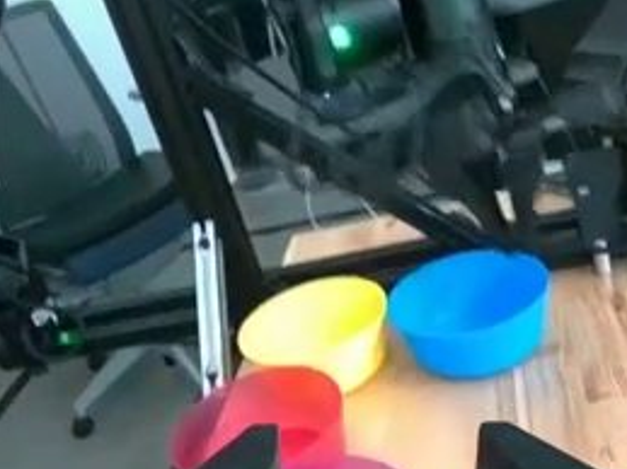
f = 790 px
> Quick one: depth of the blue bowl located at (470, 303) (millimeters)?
Its depth is about 624 millimeters.
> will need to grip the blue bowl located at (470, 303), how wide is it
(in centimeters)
roughly 11.5 centimeters
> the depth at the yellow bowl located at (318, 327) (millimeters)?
I'd say 651 millimeters.
